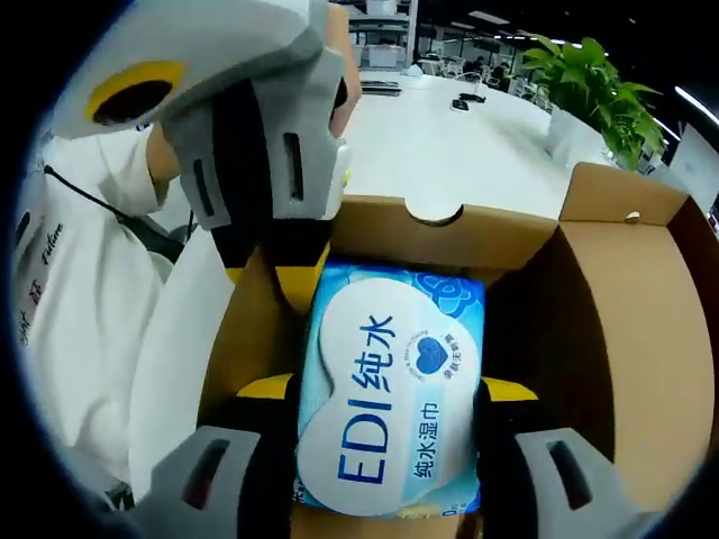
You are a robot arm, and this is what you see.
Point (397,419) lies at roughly 8.0 centimetres from the camera.
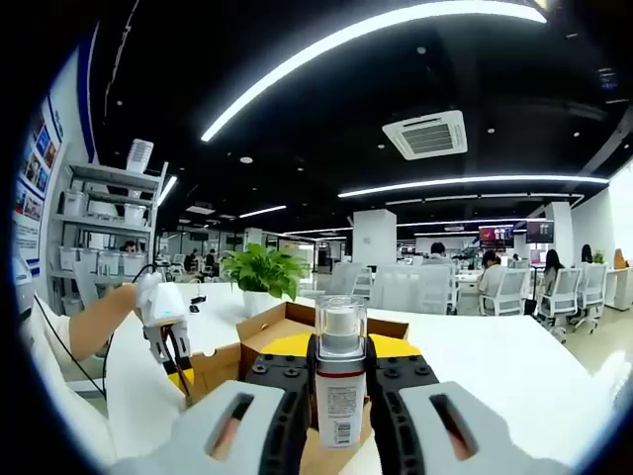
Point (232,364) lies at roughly 33.0 centimetres from the camera.
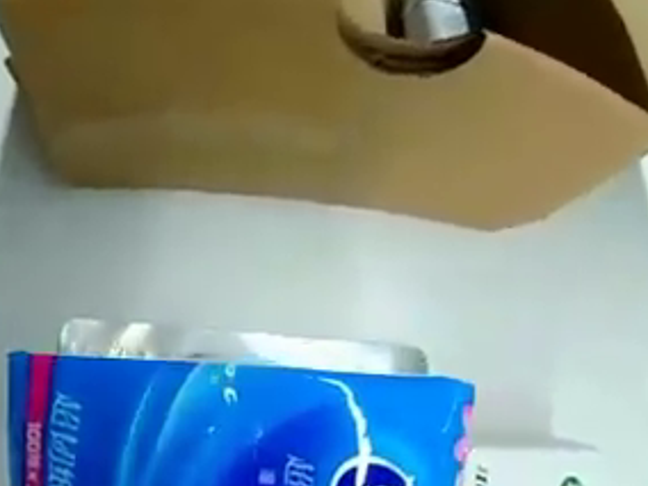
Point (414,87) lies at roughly 9.9 centimetres from the camera.
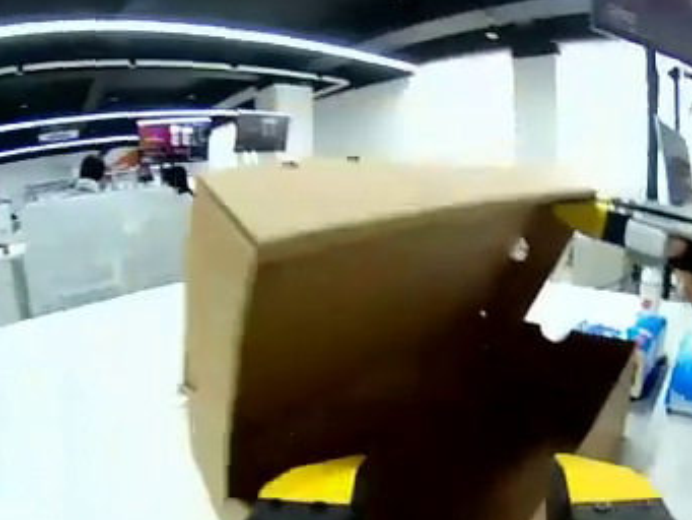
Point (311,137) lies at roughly 648.2 centimetres from the camera.
